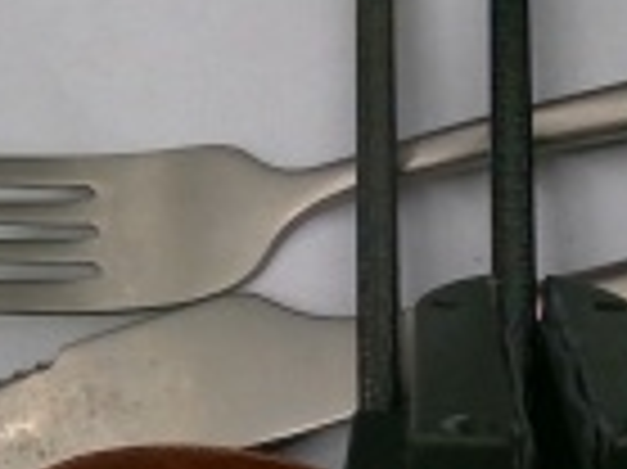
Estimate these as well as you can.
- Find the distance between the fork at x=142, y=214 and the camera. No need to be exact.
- 14 cm.
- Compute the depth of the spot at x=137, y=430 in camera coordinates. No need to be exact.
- 12 cm.
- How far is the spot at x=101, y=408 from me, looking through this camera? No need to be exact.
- 13 cm.
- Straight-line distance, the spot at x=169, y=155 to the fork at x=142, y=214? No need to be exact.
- 1 cm.
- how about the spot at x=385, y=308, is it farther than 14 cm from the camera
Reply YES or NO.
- NO.
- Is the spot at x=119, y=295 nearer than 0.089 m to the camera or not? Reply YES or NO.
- NO.
